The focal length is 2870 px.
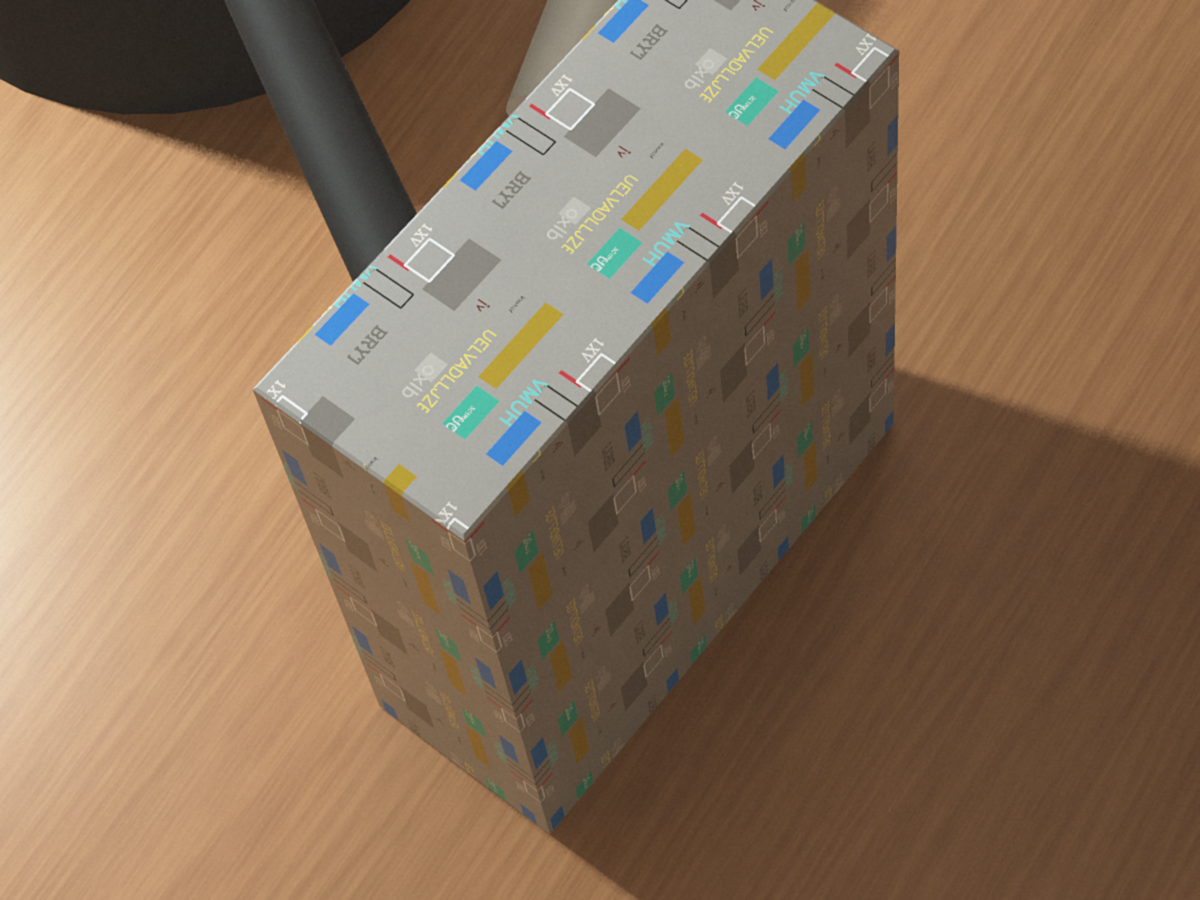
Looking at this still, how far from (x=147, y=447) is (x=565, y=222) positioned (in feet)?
0.79

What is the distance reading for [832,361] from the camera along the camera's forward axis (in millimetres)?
754

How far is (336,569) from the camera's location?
2.348ft

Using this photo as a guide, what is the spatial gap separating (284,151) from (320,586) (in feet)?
0.49

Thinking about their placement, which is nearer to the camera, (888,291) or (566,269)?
(566,269)

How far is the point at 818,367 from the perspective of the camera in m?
0.75

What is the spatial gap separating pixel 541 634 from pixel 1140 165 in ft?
0.92

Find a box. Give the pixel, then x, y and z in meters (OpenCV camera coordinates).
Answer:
[604,381], at (0.001, -0.015, 0.633)

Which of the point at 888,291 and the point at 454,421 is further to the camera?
the point at 888,291

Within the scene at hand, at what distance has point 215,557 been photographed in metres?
0.83

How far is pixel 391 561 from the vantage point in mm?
673

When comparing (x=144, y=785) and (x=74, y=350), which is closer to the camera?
(x=144, y=785)

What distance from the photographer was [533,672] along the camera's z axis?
2.297ft

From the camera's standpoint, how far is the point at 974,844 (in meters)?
0.77

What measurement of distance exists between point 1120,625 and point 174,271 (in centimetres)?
30.4

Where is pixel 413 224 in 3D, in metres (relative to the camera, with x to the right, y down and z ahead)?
(-0.043, -0.051, 0.655)

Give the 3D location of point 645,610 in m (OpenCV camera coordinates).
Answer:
(0.012, 0.042, 0.743)

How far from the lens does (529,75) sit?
34.28 inches
